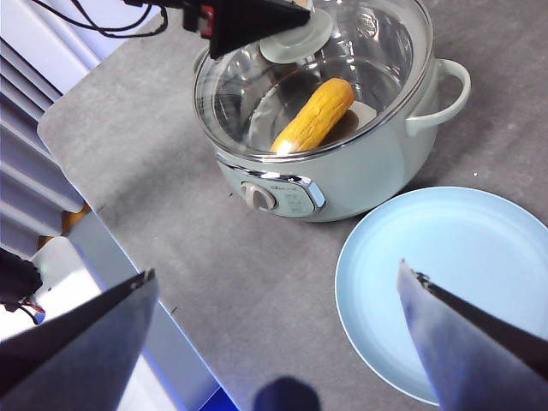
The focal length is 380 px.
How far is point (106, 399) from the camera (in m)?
0.099
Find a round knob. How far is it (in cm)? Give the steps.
Position in the image: (259, 199)
Endpoints: (242, 191), (275, 204)
Size in pixels = √((275 - 242)² + (204 - 191)²) = 35 px
Physical size ≈ 3.7 cm
Depth = focal length · physical size / size in pixels = 380 · 3.7 / 35 = 40.2 cm
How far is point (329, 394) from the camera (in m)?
0.353
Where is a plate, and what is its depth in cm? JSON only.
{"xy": [478, 244], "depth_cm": 37.0}
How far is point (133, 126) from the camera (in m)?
0.642
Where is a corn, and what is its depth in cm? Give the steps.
Position in the image: (324, 109)
Endpoints: (301, 109), (328, 132)
Size in pixels = √((328 - 301)² + (132 - 109)²) = 35 px
Physical size ≈ 3.8 cm
Depth = focal length · physical size / size in pixels = 380 · 3.8 / 35 = 41.3 cm
